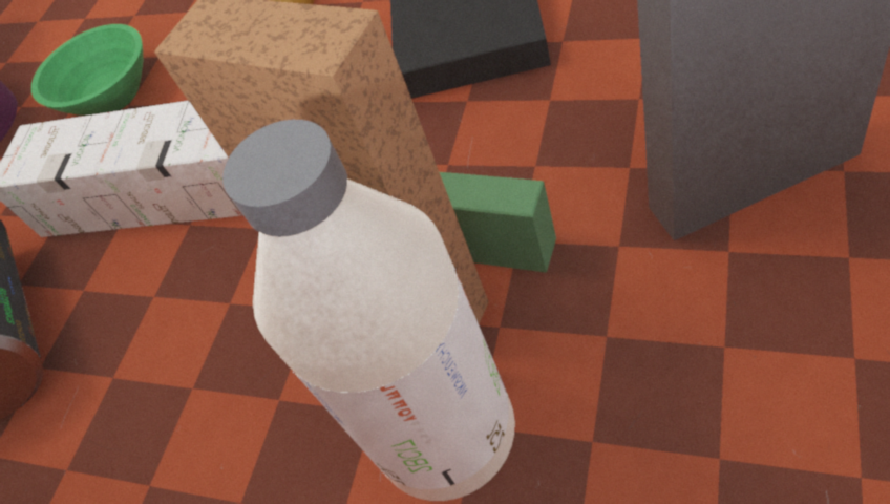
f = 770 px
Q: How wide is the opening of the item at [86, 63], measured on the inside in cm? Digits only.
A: 7.3
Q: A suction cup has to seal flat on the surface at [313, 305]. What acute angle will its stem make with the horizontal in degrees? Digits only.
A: 28
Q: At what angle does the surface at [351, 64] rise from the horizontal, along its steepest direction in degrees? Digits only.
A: 90
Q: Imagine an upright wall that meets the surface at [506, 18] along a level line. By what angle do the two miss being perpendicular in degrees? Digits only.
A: 0
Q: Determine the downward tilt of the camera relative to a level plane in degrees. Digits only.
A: 52
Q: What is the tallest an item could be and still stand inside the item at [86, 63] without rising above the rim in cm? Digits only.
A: 2.4
